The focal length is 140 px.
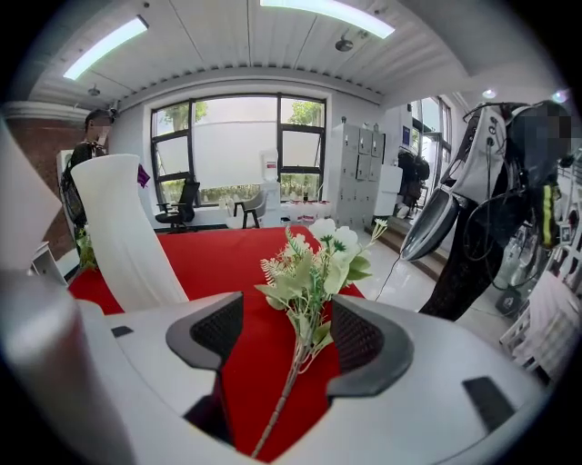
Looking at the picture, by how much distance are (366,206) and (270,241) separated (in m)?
2.593

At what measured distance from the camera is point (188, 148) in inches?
82.15

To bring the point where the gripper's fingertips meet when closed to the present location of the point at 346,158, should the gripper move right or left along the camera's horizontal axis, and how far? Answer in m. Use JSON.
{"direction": "right", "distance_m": 0.969}

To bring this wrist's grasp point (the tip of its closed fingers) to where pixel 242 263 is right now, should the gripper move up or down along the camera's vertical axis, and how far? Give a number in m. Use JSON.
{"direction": "down", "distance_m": 0.034}

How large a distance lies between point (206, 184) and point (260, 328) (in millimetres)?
3025

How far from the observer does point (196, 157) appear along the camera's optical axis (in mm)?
2235

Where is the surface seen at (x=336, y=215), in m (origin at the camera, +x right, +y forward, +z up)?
(0.858, 2.410, 0.241)

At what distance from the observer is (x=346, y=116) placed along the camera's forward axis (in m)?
2.124

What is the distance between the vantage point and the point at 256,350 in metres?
0.146

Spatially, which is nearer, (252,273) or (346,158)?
(252,273)

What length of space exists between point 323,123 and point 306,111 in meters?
0.436

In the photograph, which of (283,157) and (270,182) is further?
(283,157)

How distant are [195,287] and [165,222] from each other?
236.7 centimetres

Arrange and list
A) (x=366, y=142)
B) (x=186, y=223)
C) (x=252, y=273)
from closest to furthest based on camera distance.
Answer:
(x=252, y=273) < (x=366, y=142) < (x=186, y=223)

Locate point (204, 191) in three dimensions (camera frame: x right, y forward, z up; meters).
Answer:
(-1.754, 2.552, 0.787)

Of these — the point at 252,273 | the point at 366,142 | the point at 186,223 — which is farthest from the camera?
the point at 186,223

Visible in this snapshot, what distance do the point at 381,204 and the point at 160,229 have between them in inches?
180.14

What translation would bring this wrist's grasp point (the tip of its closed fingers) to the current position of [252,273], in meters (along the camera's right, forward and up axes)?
(-0.075, 0.190, -0.048)

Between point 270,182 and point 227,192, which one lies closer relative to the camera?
point 270,182

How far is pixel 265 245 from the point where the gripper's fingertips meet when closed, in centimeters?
31.0

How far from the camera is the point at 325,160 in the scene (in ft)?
8.619

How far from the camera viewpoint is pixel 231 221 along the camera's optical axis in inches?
64.43

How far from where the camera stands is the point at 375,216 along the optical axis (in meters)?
2.564

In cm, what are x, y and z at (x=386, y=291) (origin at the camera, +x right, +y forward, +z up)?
(107.4, 125.5, -69.7)

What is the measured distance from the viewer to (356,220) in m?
2.521

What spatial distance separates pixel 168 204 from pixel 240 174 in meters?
1.499

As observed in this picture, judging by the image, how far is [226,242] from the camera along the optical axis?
412mm
